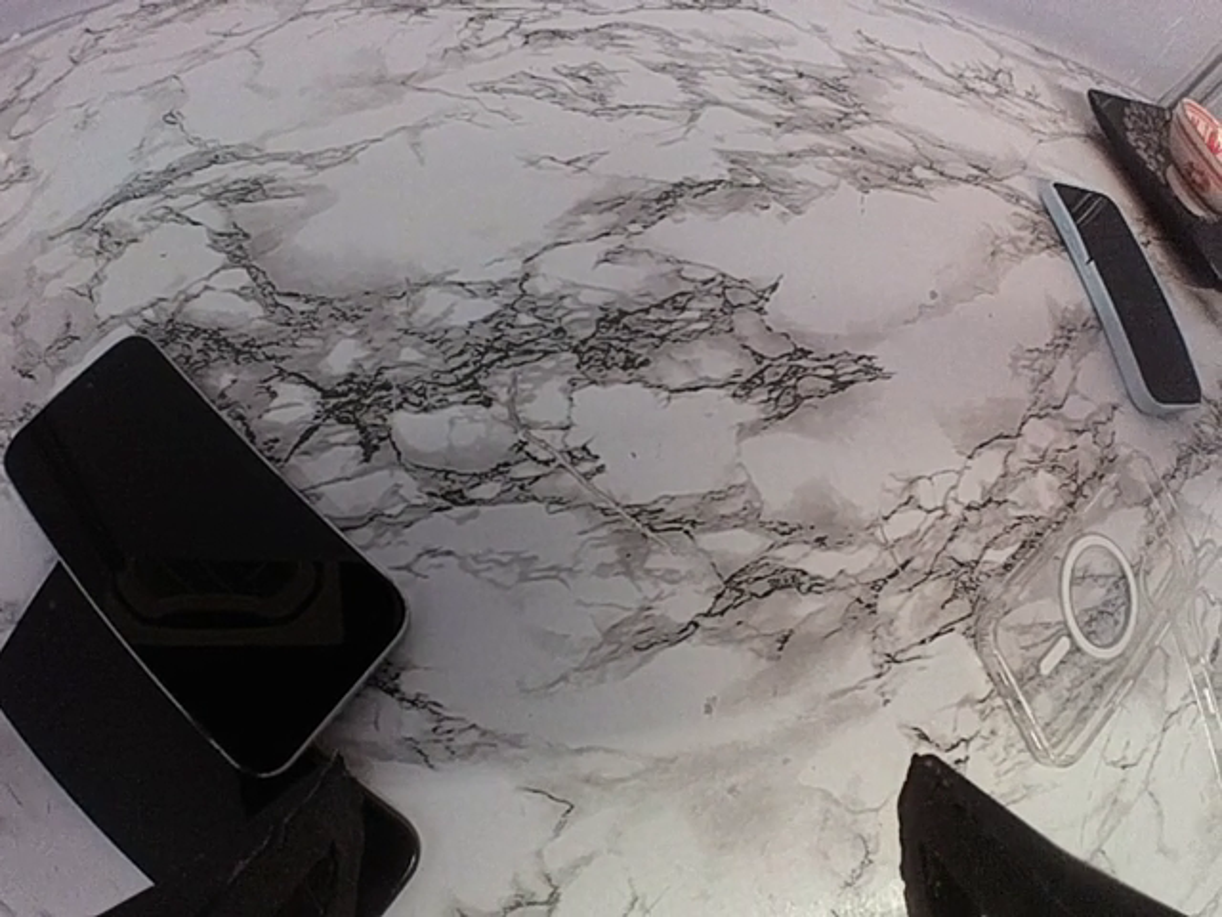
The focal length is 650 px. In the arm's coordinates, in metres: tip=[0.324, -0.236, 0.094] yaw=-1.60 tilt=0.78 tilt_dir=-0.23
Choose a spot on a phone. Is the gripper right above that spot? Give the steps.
Phone: pixel (235, 593)
Spot straight below the gripper: (571, 753)
Offset right in the image ≈ -0.098 m
Offset up in the image ≈ 0.040 m
Image right, in the arm's axes = (cos(yaw), sin(yaw)) = (cos(-1.60), sin(-1.60)) = (-0.029, -1.000)
Image up, in the arm's axes = (-sin(yaw), cos(yaw)) = (1.000, -0.029)
Move = offset right × image right + offset up × image up = -0.098 × (-0.029, -1.000) + 0.040 × (1.000, -0.029) = (0.043, 0.097) m
New position = tip + move = (0.324, -0.236) + (0.043, 0.097) = (0.367, -0.139) m
Distance to move = √(0.043² + 0.097²) = 0.106 m
Lined up (within 0.02 m)? 0.106 ≥ 0.02, so no
